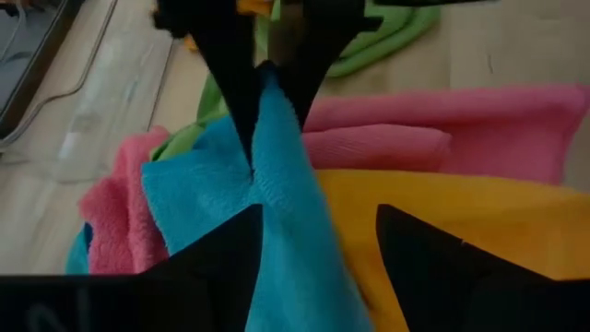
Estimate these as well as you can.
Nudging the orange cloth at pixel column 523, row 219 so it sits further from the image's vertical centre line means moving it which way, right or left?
right

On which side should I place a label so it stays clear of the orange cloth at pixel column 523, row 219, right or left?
left

